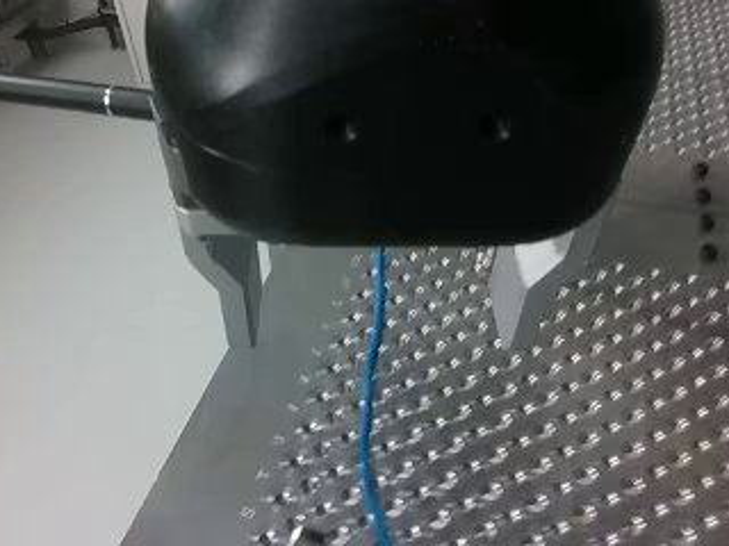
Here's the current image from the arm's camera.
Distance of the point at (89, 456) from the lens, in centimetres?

112.8

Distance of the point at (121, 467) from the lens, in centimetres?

111.2

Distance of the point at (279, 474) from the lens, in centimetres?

32.7

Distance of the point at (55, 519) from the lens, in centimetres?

104.0

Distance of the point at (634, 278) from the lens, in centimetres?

42.2

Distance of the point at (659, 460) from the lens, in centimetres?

32.9

